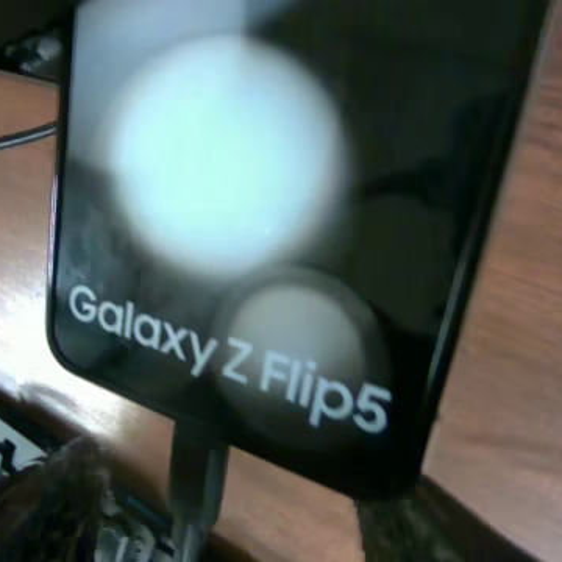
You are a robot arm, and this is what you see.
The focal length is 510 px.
Input: Can you confirm the jaws are lined up with the phone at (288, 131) to within 2 inches? Reply YES or NO.
Output: NO.
